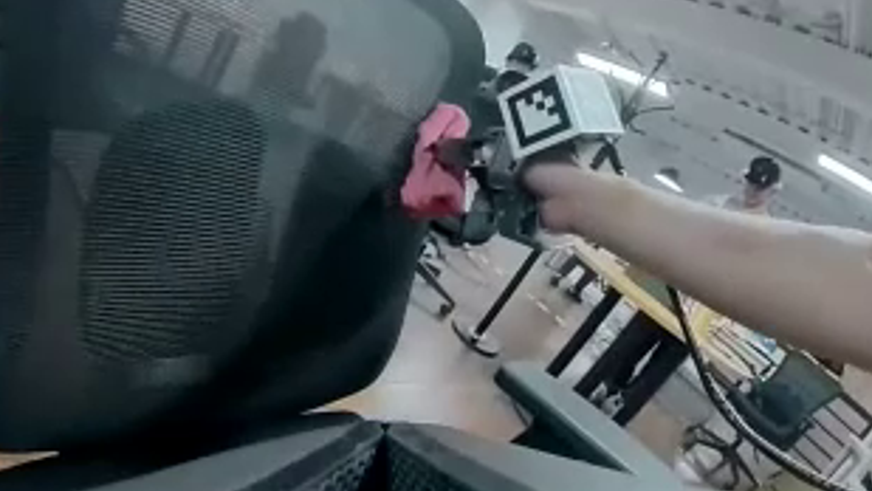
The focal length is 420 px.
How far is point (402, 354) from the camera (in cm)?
164.2
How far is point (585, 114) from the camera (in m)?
0.337
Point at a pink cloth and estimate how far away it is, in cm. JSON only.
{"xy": [430, 190], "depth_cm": 46.9}
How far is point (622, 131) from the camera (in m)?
0.352
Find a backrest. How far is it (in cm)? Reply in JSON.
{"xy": [221, 66], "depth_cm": 30.3}
